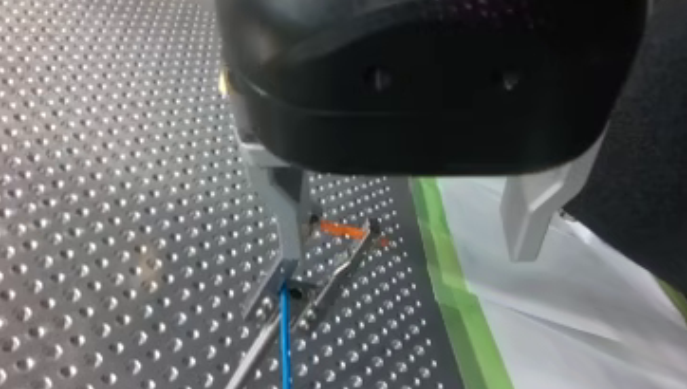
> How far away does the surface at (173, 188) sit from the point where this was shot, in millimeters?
Around 445 millimeters.
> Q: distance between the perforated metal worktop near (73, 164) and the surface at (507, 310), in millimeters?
Approximately 386 millimeters.
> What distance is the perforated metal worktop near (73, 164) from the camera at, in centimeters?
It's roughly 41.4 centimeters from the lens.
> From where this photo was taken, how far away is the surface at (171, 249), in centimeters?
Looks like 39.4 centimeters.
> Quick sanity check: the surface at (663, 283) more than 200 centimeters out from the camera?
nope
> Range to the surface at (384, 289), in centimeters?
Depth: 47.2 centimeters.
